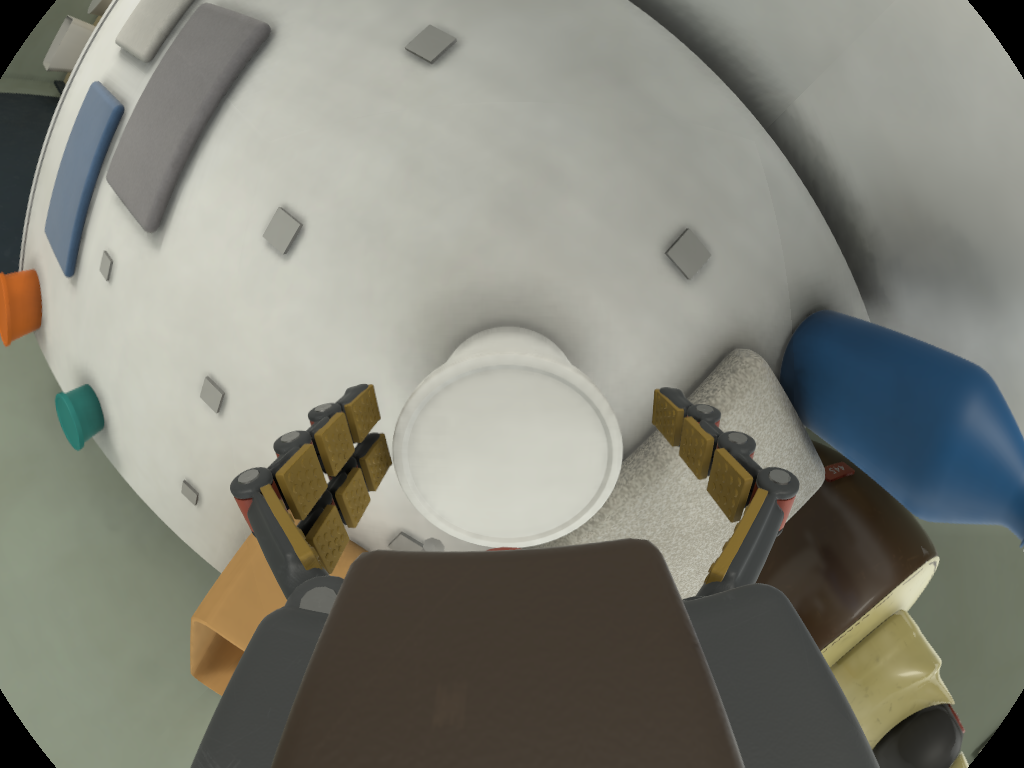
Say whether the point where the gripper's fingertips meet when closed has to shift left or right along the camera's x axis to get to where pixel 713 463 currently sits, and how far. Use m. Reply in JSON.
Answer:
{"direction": "right", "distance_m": 0.068}

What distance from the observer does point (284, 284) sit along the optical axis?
0.690 ft

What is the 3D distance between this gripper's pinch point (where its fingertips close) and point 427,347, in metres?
0.092

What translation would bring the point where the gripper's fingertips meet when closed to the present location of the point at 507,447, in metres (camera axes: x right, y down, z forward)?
(-0.004, 0.012, -0.015)

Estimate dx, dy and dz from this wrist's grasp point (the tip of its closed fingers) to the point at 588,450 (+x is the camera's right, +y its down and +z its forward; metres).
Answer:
(0.031, 0.014, -0.014)

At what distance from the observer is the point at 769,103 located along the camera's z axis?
6.51 inches

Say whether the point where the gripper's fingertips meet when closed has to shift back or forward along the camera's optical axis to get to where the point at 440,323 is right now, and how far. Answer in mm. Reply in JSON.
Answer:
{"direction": "forward", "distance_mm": 54}

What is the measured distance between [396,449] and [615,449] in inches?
3.81

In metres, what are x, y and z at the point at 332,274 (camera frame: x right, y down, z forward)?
(-0.119, -0.072, 0.210)

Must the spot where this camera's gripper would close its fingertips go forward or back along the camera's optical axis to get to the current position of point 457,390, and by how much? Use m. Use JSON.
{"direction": "back", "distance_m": 0.024}

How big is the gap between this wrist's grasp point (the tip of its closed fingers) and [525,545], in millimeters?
68

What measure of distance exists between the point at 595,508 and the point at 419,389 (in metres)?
0.100

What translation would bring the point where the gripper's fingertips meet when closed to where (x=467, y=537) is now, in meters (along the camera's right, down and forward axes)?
(-0.025, 0.062, 0.002)

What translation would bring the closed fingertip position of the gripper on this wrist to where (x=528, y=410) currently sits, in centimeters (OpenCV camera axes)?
(0.4, -0.4, -2.1)

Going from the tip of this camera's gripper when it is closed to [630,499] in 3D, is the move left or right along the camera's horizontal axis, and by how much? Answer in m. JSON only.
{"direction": "right", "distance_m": 0.078}

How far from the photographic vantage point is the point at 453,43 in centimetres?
15.4

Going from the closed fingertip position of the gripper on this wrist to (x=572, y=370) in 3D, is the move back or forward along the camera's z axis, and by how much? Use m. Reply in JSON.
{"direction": "back", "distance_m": 0.028}

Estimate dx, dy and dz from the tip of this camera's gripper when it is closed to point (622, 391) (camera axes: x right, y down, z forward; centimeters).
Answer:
(7.4, -1.0, 7.1)

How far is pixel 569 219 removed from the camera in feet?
0.658

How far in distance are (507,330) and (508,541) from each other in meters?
0.117
